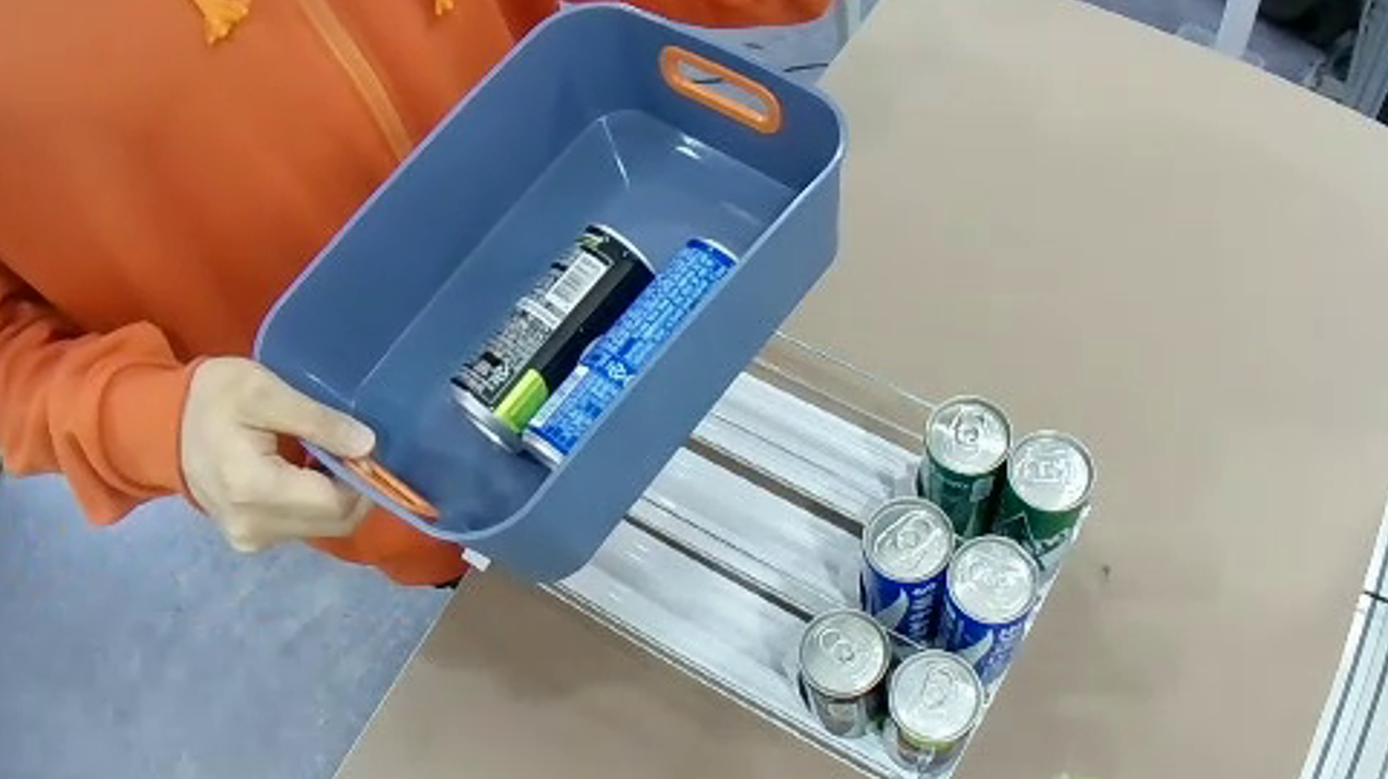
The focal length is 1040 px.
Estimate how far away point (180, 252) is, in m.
0.512
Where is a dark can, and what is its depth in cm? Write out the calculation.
Position in the image: (595, 278)
Edges: (477, 421), (625, 240)
Apparent size = √((625 - 477)² + (421 - 240)²) = 234 px
Actual size ≈ 11.5 cm
Depth = focal length × actual size / apparent size = 1040 × 11.5 / 234 = 51.1 cm
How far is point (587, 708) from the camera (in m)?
0.695
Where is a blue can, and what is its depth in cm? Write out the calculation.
Position in the image: (994, 581)
Edges: (948, 592), (1026, 623)
Apparent size = √((1026 - 948)² + (623 - 592)²) = 84 px
Actual size ≈ 4.7 cm
Depth = focal length × actual size / apparent size = 1040 × 4.7 / 84 = 58.2 cm
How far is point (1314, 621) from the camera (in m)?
0.671
